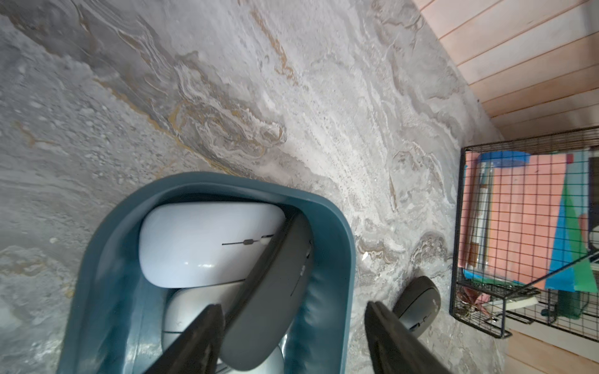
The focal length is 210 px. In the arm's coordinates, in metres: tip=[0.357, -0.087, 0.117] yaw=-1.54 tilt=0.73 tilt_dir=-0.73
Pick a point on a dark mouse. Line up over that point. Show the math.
Dark mouse: pixel (275, 284)
Spot straight below the gripper: (252, 274)
Gap right in the image: about 0.014 m
Gap up in the image: about -0.007 m
Image right, in the arm's axes = (cos(yaw), sin(yaw)) = (cos(-1.54), sin(-1.54)) = (0.031, -1.000)
Image up, in the arm's axes = (-sin(yaw), cos(yaw)) = (1.000, 0.031)
Move = gap right * image right + gap up * image up = 0.014 * (0.031, -1.000) + (-0.007) * (1.000, 0.031) = (-0.007, -0.014) m
Target = tip + move = (0.357, -0.087) + (-0.007, -0.014) = (0.350, -0.101) m
Distance to move = sqrt((-0.007)^2 + (-0.014)^2) = 0.016 m
Lined up already (within 0.02 m)? 0.016 < 0.02, so yes
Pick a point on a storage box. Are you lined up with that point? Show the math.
Storage box: pixel (337, 246)
Spot straight below the gripper: (252, 274)
Gap right in the image: about 0.073 m
Gap up in the image: about 0.010 m
Image right, in the arm's axes = (cos(yaw), sin(yaw)) = (cos(-1.54), sin(-1.54)) = (0.031, -1.000)
Image up, in the arm's axes = (-sin(yaw), cos(yaw)) = (1.000, 0.031)
Move = gap right * image right + gap up * image up = 0.073 * (0.031, -1.000) + 0.010 * (1.000, 0.031) = (0.012, -0.073) m
Target = tip + move = (0.357, -0.087) + (0.012, -0.073) = (0.369, -0.160) m
Distance to move = sqrt(0.012^2 + (-0.073)^2) = 0.074 m
Lined up (within 0.02 m)? 0.074 >= 0.02, so no
